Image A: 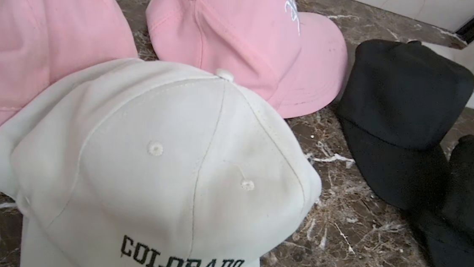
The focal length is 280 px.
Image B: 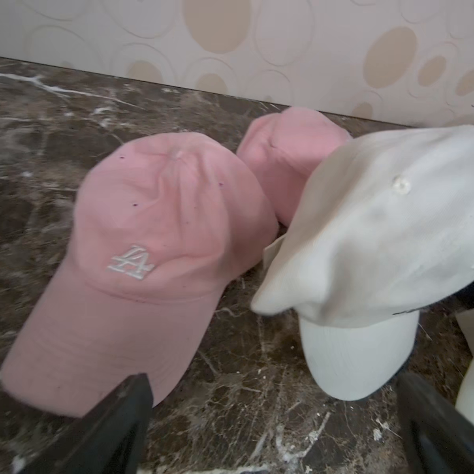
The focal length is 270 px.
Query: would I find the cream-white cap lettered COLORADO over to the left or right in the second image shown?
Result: right
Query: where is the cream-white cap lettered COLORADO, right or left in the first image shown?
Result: left
